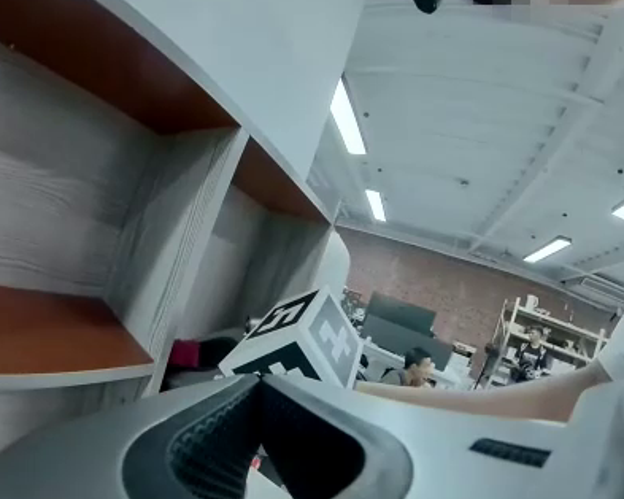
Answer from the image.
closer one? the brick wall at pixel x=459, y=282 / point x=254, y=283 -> point x=254, y=283
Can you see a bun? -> no
